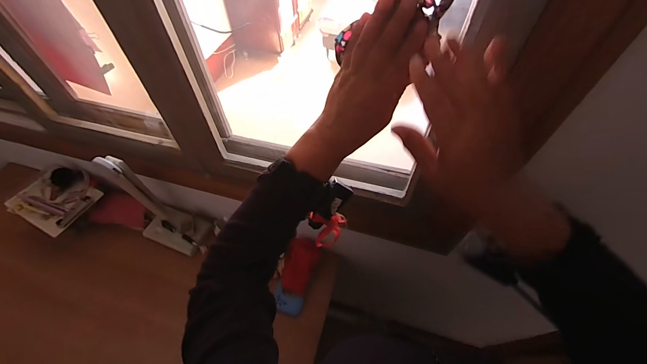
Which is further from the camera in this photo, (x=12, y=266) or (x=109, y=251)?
(x=12, y=266)

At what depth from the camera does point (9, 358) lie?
2.013ft

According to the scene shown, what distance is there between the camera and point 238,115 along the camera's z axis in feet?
8.773

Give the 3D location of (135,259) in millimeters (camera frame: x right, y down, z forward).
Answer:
(-508, 211, 753)

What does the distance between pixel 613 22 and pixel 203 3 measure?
271.8 cm

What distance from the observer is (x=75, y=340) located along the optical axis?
2.146 ft

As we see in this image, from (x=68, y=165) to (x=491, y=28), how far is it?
1.066m

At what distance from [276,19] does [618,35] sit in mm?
2578

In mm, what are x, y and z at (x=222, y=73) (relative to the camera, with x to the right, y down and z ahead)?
(-897, -964, 2476)

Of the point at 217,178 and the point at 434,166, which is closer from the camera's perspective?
the point at 434,166

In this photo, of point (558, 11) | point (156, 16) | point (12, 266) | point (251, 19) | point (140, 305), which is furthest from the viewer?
point (251, 19)

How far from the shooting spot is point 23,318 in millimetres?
666

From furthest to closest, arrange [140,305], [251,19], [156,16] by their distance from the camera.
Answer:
[251,19], [140,305], [156,16]

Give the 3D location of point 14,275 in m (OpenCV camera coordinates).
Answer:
(-1.162, 0.351, 1.046)

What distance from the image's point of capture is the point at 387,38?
27.7cm

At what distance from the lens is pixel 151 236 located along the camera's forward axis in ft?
2.551

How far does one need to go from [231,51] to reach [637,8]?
282.6 centimetres

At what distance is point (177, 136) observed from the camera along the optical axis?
0.556 meters

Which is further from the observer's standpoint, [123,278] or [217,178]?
[123,278]

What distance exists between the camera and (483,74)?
0.797 feet

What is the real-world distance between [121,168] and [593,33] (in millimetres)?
757

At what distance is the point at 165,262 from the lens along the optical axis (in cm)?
76.1

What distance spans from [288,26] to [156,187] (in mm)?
2334
